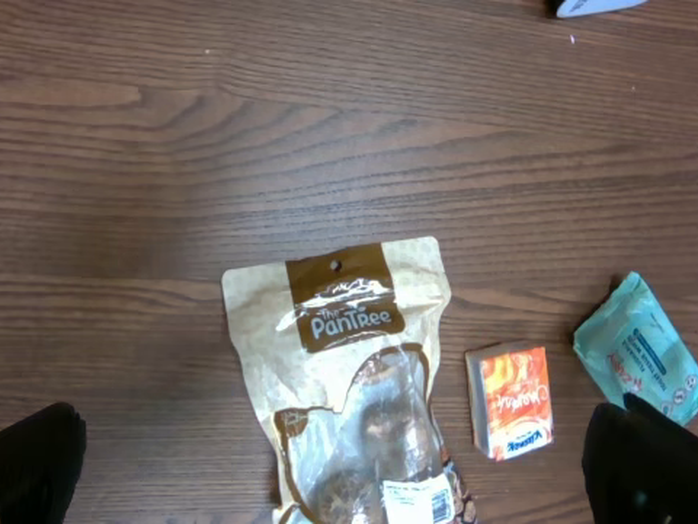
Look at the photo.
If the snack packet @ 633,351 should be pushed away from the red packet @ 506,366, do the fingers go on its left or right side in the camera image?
left
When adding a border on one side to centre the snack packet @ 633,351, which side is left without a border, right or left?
left
